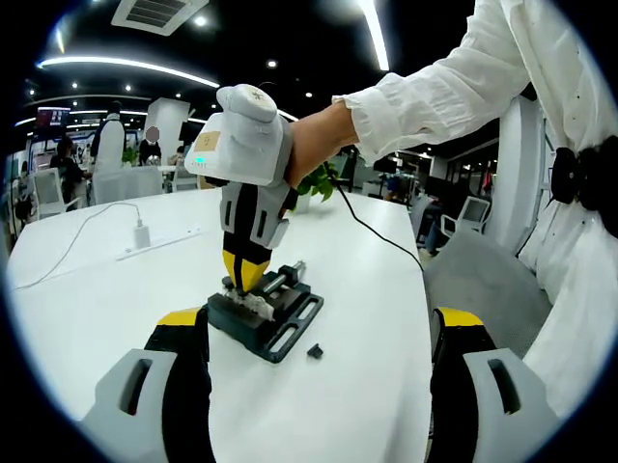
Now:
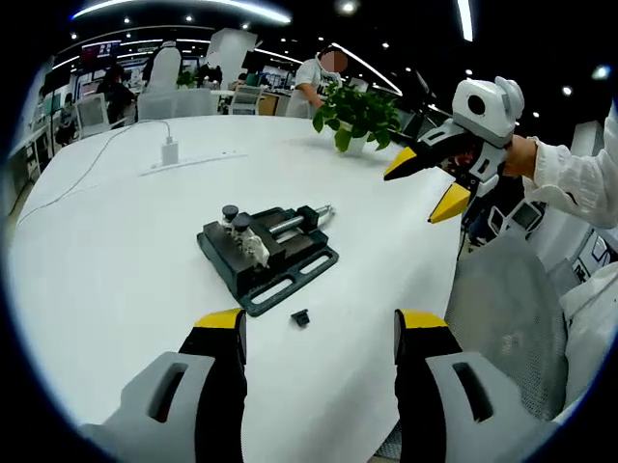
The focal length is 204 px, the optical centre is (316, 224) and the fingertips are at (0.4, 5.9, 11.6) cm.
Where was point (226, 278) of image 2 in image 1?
[241, 338]
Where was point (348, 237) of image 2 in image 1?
[324, 282]
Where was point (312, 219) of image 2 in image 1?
[292, 275]
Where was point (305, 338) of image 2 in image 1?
[324, 368]
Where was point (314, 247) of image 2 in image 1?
[302, 296]
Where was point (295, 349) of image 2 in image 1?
[319, 379]
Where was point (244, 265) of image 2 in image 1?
[257, 323]
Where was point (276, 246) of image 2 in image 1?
[276, 301]
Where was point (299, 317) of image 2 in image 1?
[314, 351]
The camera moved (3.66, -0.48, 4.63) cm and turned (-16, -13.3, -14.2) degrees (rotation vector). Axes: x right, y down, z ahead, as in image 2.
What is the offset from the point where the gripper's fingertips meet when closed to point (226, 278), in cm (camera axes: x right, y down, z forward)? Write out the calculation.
Match in image 1: (241, 338)
Lens distortion: too large to triangulate
Depth ~ 19.4 cm
Right of the camera ~ -9.4 cm
Down from the camera ~ 5.6 cm
From the fingertips = (right, down, depth) - fingertips = (-9.4, 5.6, 19.4) - (0.4, 5.9, 11.6) = (-9.8, -0.3, 7.8) cm
Would the fingertips close on that exact spot? no
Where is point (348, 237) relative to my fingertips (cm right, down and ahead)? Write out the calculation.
Match in image 1: (324, 282)
Lens distortion: small
Corrected for the turn = (324, 282) rotated by (16, 13.3, 14.2) degrees = (364, 231)
Shift in x = 364 - 348 = 16 px
Pixels from centre = 364 - 316 = 48 px
Depth = (focal length * move right - pixels from centre * move ahead) / shift = (204 * 3.66 - 48 * 4.63) / 16 = (746.64 - 222.24) / 16 = 524.4 / 16 = 32.8 cm
Right of the camera = (x - centre x) * depth / focal length = (348 - 316) * 32.8 / 204 = 5.1 cm
Down from the camera = (y - centre y) * depth / focal length = (237 - 224) * 32.8 / 204 = 2.1 cm
From the fingertips = (right, down, depth) - fingertips = (5.1, 2.1, 32.8) - (0.4, 5.9, 11.6) = (4.7, -3.8, 21.2) cm
Would the fingertips close on that exact spot? no
